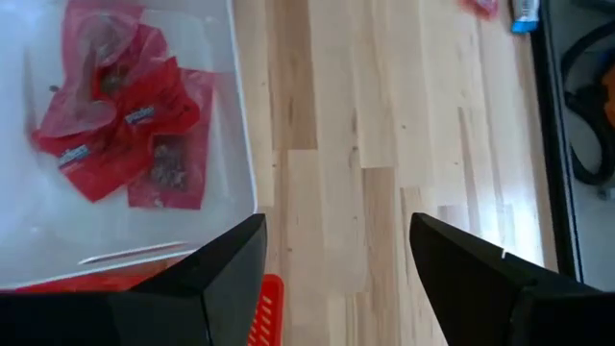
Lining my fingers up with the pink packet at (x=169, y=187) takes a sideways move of 5 inches left.
